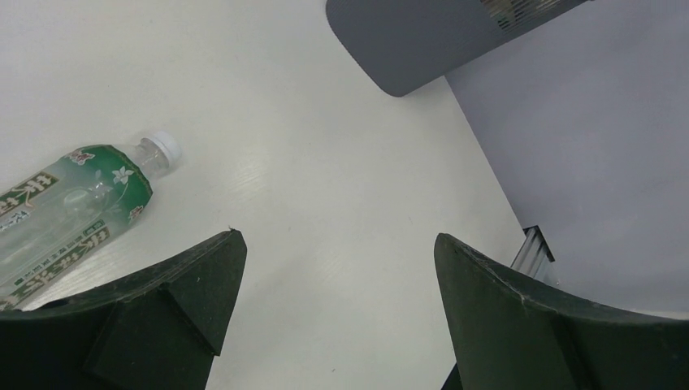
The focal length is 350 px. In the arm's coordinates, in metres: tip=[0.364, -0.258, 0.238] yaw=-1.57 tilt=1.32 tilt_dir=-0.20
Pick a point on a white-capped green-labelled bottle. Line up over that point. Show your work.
White-capped green-labelled bottle: pixel (77, 203)
Spot straight below the gripper: (192, 287)
Gap right in the picture ~ -0.097 m
Gap up in the picture ~ 0.040 m
Picture right, in the arm's axes = (cos(yaw), sin(yaw)) = (cos(-1.57), sin(-1.57)) = (0.001, -1.000)
Picture up, in the arm's axes = (-sin(yaw), cos(yaw)) = (1.000, 0.001)
Move = gap right * picture right + gap up * picture up = -0.097 * (0.001, -1.000) + 0.040 * (1.000, 0.001) = (0.040, 0.097) m
Target = tip + move = (0.364, -0.258) + (0.040, 0.097) = (0.404, -0.161) m
Length of the move = sqrt(0.040**2 + 0.097**2) = 0.105 m
Lined up to begin with (within 0.02 m)? 0.105 >= 0.02, so no
